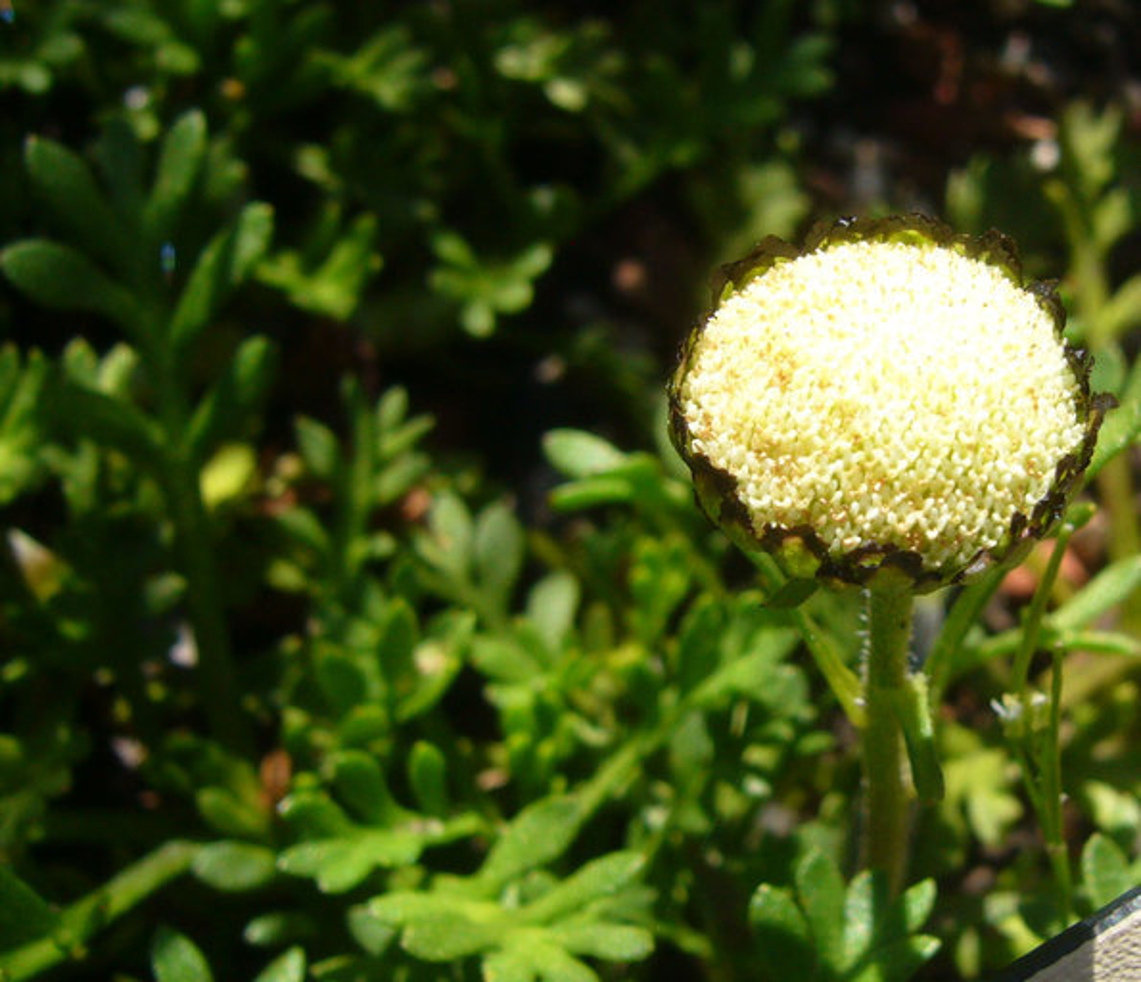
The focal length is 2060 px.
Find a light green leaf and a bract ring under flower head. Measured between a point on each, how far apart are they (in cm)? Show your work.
Light green leaf: at (349, 858), depth ≈ 7.9 cm
Bract ring under flower head: at (884, 403), depth ≈ 6.2 cm
Difference in the image plane ≈ 2.4 cm
Depth difference = 7.9 - 6.2 = 1.7 cm
Straight-line distance = sqrt(difference in the image plane^2 + depth difference^2) = sqrt(2.4^2 + 1.7^2) = 2.9 cm
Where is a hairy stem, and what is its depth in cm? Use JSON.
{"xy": [884, 731], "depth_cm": 7.2}
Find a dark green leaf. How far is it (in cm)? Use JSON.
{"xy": [221, 271], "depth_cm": 8.7}
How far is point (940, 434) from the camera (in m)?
0.062
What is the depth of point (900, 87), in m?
0.121
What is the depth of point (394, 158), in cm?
10.5
